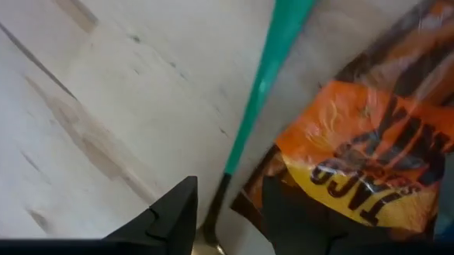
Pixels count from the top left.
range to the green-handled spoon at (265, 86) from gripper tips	4.9 cm
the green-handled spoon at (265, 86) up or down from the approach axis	up
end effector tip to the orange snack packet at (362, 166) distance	5.2 cm
